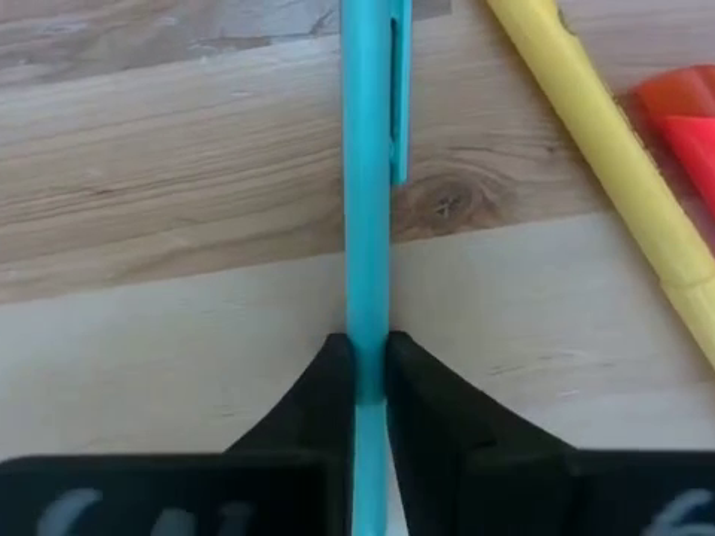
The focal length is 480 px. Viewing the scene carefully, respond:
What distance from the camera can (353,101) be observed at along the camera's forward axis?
0.288 feet

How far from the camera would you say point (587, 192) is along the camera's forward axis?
98mm

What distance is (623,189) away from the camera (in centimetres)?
9.3

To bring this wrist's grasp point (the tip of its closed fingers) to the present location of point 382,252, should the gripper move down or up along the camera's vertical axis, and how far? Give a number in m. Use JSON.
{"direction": "up", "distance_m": 0.023}

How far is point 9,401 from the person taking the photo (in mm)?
102

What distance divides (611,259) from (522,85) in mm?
40

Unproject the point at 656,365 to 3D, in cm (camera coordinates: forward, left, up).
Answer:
(10.8, -6.4, -2.1)

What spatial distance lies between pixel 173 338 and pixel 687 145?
0.11 metres

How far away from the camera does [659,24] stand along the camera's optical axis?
0.302ft

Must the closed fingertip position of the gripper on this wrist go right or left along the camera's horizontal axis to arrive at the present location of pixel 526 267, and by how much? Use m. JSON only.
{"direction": "right", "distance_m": 0.032}

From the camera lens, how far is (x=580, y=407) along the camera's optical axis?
109 millimetres

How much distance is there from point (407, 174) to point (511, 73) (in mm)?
27

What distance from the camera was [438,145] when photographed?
95mm

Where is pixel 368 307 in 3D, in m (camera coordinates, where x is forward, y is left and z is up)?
(0.097, -0.002, -0.008)

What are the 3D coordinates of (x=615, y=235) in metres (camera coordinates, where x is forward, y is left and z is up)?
(0.101, -0.052, 0.006)

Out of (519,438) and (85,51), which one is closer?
(519,438)

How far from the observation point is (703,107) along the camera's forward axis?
3.66 inches

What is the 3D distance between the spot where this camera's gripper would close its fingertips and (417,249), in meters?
0.03

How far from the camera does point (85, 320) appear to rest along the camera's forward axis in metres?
0.10

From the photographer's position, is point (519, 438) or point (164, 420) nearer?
point (519, 438)

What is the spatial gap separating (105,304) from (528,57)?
0.10 metres

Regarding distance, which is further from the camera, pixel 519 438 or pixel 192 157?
pixel 192 157

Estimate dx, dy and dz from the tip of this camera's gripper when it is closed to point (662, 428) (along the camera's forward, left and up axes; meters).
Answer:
(0.001, -0.066, -0.015)
